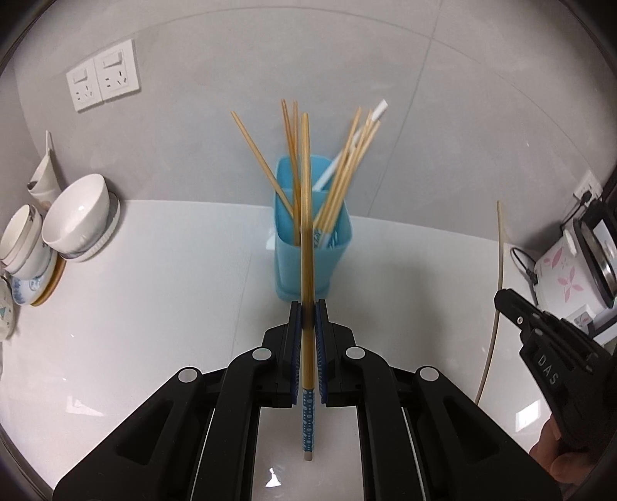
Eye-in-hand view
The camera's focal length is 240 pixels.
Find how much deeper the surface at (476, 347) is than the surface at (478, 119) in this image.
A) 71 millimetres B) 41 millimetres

A

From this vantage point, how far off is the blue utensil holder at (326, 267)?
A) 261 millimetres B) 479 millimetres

A

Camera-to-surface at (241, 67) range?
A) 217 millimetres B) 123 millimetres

A

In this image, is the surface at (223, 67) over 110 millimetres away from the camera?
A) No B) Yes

B

